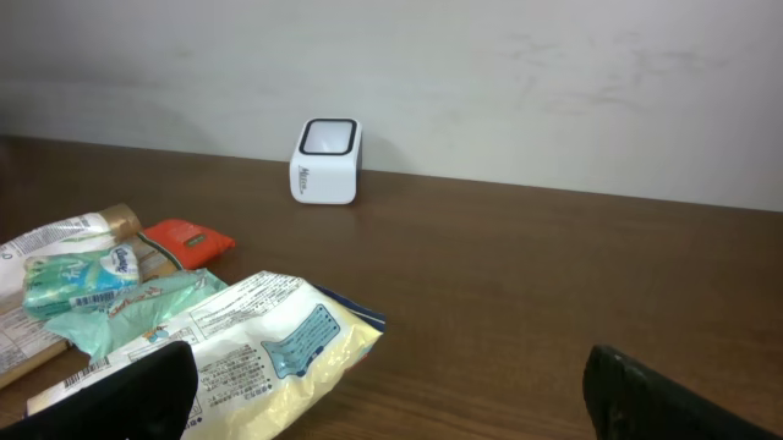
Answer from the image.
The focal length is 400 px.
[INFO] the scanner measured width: 94 mm
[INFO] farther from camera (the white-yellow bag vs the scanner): The scanner
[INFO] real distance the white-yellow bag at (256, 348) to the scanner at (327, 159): 309 mm
